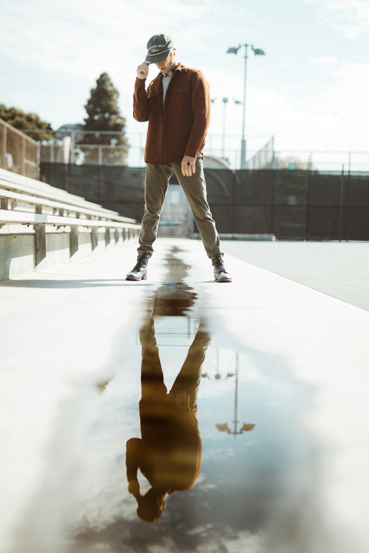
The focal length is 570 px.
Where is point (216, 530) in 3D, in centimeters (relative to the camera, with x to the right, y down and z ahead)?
(5, 39, 87)

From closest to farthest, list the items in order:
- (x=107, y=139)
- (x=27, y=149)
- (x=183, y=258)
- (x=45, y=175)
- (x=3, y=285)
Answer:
(x=3, y=285) < (x=183, y=258) < (x=27, y=149) < (x=45, y=175) < (x=107, y=139)

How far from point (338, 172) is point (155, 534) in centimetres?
2750

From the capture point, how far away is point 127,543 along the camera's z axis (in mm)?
837

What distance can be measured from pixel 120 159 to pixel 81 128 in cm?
3438

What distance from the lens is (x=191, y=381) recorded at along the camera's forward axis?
1680mm

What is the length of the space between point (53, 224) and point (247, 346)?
367 centimetres

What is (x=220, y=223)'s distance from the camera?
2592 centimetres

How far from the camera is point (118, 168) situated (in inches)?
1008

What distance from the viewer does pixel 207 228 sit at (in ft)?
15.5

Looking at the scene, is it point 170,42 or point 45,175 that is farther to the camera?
point 45,175

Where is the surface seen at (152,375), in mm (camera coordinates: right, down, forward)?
(-96, 303, 1735)

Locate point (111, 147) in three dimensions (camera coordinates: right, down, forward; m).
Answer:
(-3.25, -5.80, 25.55)

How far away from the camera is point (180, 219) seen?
2684cm

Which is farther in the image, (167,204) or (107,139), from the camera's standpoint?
(107,139)

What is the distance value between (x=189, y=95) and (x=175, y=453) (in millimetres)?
3840

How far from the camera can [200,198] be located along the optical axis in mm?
4664

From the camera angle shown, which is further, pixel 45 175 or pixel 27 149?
pixel 45 175

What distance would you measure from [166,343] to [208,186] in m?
23.6

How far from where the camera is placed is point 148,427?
128 centimetres

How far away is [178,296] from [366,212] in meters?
25.2

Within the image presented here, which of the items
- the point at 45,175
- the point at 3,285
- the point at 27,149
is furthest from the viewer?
the point at 45,175

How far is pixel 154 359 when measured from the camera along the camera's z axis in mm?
1950
